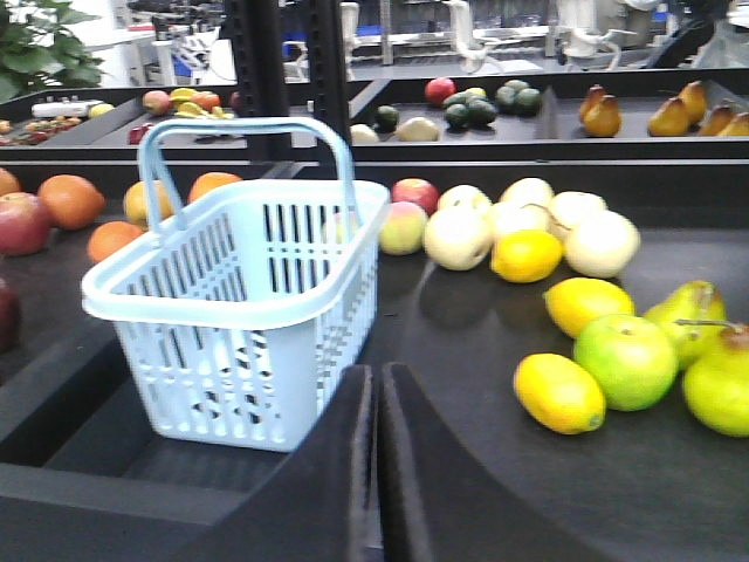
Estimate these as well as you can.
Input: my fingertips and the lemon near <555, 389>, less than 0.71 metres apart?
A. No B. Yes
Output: B.
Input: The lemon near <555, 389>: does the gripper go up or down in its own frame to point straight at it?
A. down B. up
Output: A.
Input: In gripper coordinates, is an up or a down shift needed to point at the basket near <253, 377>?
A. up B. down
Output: B.
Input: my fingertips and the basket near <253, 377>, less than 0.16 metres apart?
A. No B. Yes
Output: A.
